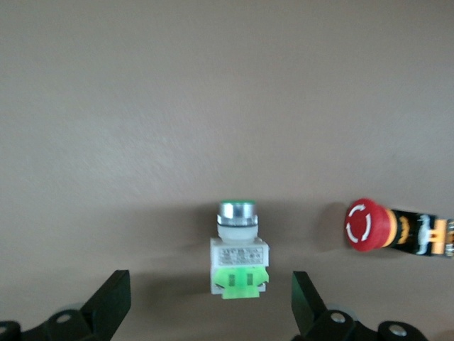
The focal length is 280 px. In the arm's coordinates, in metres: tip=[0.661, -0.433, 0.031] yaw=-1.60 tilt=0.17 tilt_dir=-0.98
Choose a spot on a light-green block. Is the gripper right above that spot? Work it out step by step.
Light-green block: at (240, 254)
Spot straight below the gripper: (211, 275)
Offset right in the image ≈ 0.018 m
Offset up in the image ≈ 0.012 m
Image right, in the arm's axes = (cos(yaw), sin(yaw)) = (cos(-1.60), sin(-1.60)) = (-0.029, -1.000)
Image up, in the arm's axes = (-sin(yaw), cos(yaw)) = (1.000, -0.029)
Move = offset right × image right + offset up × image up = 0.018 × (-0.029, -1.000) + 0.012 × (1.000, -0.029) = (0.011, -0.018) m
New position = tip + move = (0.661, -0.433) + (0.011, -0.018) = (0.672, -0.451) m
Length of the move = √(0.011² + (-0.018)²) = 0.021 m
Lined up (within 0.02 m)? 0.021 ≥ 0.02, so no
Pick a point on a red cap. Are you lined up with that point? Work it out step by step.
Red cap: at (386, 231)
Spot straight below the gripper: (211, 275)
Offset right in the image ≈ 0.119 m
Offset up in the image ≈ 0.020 m
Image right, in the arm's axes = (cos(yaw), sin(yaw)) = (cos(-1.60), sin(-1.60)) = (-0.029, -1.000)
Image up, in the arm's axes = (-sin(yaw), cos(yaw)) = (1.000, -0.029)
Move = offset right × image right + offset up × image up = 0.119 × (-0.029, -1.000) + 0.020 × (1.000, -0.029) = (0.017, -0.120) m
New position = tip + move = (0.661, -0.433) + (0.017, -0.120) = (0.678, -0.553) m
Length of the move = √(0.017² + (-0.120)²) = 0.121 m
Lined up (within 0.02 m)? 0.121 ≥ 0.02, so no
